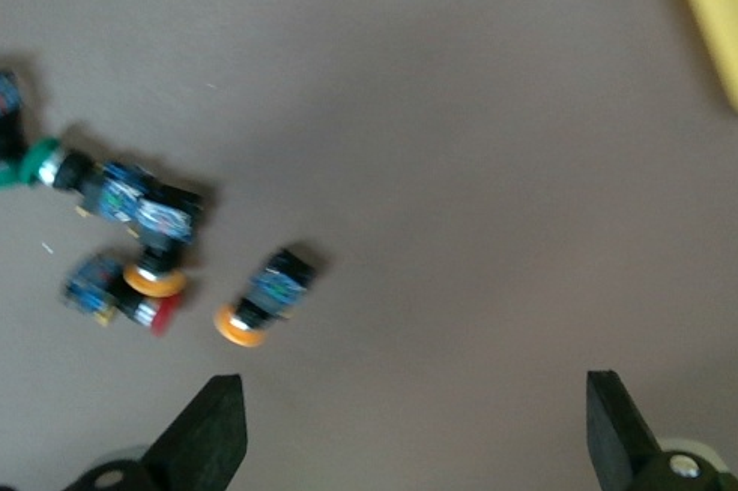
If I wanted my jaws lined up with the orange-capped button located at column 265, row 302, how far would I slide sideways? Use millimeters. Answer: Estimate: 136 millimeters left.
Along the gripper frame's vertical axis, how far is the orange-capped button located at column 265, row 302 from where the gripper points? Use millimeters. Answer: Move 79 millimeters down.
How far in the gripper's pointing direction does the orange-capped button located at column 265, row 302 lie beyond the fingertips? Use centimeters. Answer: It's 29.0 centimeters.
